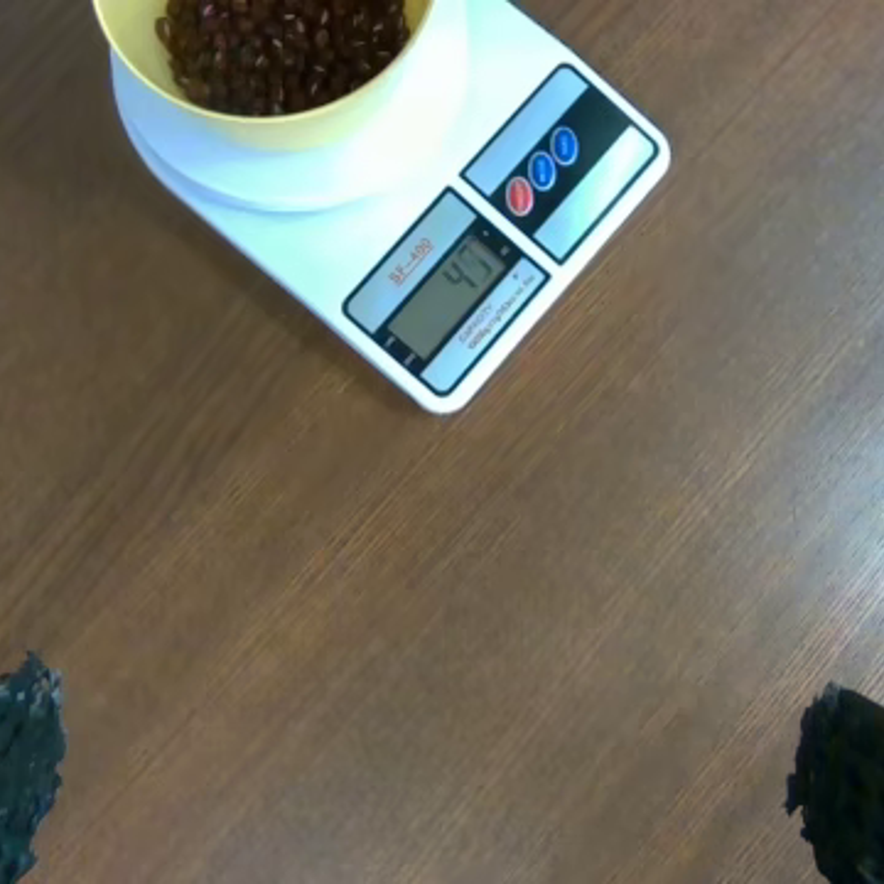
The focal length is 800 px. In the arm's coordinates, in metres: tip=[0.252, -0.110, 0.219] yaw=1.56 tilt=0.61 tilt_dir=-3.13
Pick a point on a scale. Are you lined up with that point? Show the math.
Scale: at (428, 229)
Spot straight below the gripper: (449, 613)
Offset right in the image ≈ -0.010 m
Offset up in the image ≈ 0.152 m
Image right, in the arm's axes = (cos(yaw), sin(yaw)) = (cos(1.56), sin(1.56)) = (0.011, 1.000)
Image up, in the arm's axes = (-sin(yaw), cos(yaw)) = (-1.000, 0.011)
Move = offset right × image right + offset up × image up = -0.010 × (0.011, 1.000) + 0.152 × (-1.000, 0.011) = (-0.152, -0.008) m
New position = tip + move = (0.252, -0.110) + (-0.152, -0.008) = (0.100, -0.118) m
Length of the move = √((-0.152)² + (-0.008)²) = 0.152 m
Lined up (within 0.02 m)? 0.152 ≥ 0.02, so no
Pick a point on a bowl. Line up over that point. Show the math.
Bowl: at (303, 131)
Spot straight below the gripper: (449, 613)
Offset right in the image ≈ -0.051 m
Offset up in the image ≈ 0.166 m
Image right, in the arm's axes = (cos(yaw), sin(yaw)) = (cos(1.56), sin(1.56)) = (0.011, 1.000)
Image up, in the arm's axes = (-sin(yaw), cos(yaw)) = (-1.000, 0.011)
Move = offset right × image right + offset up × image up = -0.051 × (0.011, 1.000) + 0.166 × (-1.000, 0.011) = (-0.167, -0.049) m
New position = tip + move = (0.252, -0.110) + (-0.167, -0.049) = (0.085, -0.159) m
Length of the move = √((-0.167)² + (-0.049)²) = 0.174 m
Lined up already (within 0.02 m)? 0.174 ≥ 0.02, so no
